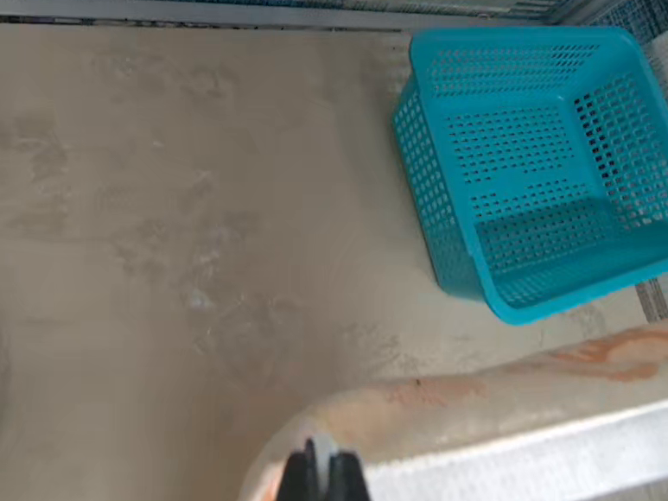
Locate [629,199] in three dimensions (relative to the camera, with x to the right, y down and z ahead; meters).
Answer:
(0.360, -0.062, 0.714)

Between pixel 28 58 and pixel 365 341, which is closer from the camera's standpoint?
pixel 28 58

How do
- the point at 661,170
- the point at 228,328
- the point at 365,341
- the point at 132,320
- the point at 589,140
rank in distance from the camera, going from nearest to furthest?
the point at 132,320 → the point at 228,328 → the point at 365,341 → the point at 661,170 → the point at 589,140

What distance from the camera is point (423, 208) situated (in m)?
0.593

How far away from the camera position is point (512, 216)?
0.662 m

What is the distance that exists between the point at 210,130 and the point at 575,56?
44.0 cm

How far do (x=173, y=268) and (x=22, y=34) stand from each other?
22.5 cm

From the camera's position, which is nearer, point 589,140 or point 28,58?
point 28,58

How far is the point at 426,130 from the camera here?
0.510 meters

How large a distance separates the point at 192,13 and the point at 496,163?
14.62 inches

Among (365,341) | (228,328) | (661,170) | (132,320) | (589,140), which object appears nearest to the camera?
(132,320)

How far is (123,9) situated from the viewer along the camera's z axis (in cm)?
52.8

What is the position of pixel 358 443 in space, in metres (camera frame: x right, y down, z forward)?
(0.004, 0.032, 0.114)

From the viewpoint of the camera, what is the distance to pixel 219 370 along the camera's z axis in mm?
487

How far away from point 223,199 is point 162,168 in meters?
0.059

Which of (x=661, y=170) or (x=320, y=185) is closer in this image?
(x=320, y=185)

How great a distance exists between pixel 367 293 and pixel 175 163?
210 millimetres

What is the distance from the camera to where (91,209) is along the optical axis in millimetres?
467

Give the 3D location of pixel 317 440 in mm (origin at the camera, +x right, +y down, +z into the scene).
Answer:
(-3, 29, 103)

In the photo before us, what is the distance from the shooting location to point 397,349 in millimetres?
564

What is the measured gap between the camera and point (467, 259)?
1.729ft

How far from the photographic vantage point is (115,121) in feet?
1.602

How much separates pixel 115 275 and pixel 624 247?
1.875 ft
